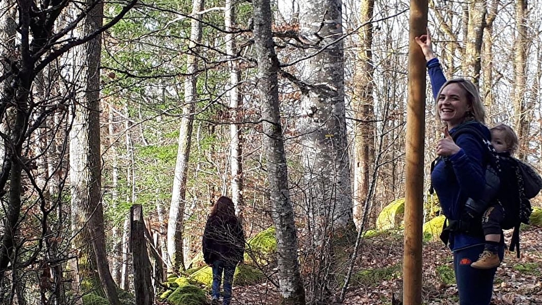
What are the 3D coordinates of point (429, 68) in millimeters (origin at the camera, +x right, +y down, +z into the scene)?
(1044, -554, 4339)

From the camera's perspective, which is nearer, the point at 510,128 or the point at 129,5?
the point at 129,5

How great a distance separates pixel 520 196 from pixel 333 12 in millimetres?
5891

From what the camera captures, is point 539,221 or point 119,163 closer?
point 539,221

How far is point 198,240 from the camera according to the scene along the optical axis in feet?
69.5

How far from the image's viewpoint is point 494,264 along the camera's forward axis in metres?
3.69

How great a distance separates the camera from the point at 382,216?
15410 mm

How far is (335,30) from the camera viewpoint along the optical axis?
368 inches

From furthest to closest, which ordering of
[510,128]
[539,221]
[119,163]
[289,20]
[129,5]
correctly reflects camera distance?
[119,163], [289,20], [539,221], [510,128], [129,5]

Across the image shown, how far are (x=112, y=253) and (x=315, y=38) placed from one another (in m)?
6.26

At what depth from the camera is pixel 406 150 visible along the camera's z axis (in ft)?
14.6

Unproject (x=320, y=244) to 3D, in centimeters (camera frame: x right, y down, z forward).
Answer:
(59, 108, 774)

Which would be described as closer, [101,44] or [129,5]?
[129,5]

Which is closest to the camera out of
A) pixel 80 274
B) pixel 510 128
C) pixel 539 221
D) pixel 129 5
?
pixel 129 5

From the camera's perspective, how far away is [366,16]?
15990mm

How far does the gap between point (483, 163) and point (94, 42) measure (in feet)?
20.2

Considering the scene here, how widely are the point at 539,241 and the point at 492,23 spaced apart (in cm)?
1028

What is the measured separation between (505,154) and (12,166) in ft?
9.23

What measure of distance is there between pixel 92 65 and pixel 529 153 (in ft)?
62.4

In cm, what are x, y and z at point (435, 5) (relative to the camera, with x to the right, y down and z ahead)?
(411, -365, 1641)

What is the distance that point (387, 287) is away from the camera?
890cm

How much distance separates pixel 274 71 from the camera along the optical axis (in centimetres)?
700

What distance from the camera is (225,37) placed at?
737 inches
